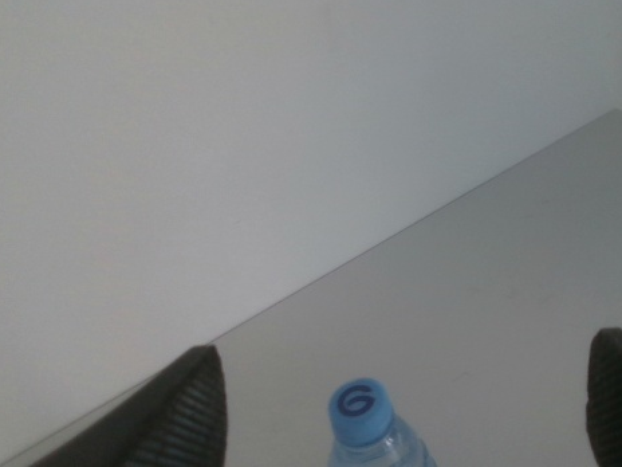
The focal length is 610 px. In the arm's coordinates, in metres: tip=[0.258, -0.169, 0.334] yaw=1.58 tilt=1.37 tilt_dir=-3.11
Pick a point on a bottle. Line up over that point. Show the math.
Bottle: at (378, 442)
Spot straight below the gripper: below the image
Error right in the image ≈ -0.032 m
Error up in the image ≈ 0.112 m
Image right, in the arm's axes = (cos(yaw), sin(yaw)) = (cos(1.58), sin(1.58)) = (-0.009, 1.000)
Image up, in the arm's axes = (-sin(yaw), cos(yaw)) = (-1.000, -0.009)
Move = error right × image right + error up × image up = -0.032 × (-0.009, 1.000) + 0.112 × (-1.000, -0.009) = (-0.112, -0.033) m
Goal = tip + move = (0.258, -0.169) + (-0.112, -0.033) = (0.146, -0.202) m
Distance to move = √((-0.112)² + (-0.033)²) = 0.117 m
Lined up to begin with (within 0.02 m)? 0.117 ≥ 0.02, so no
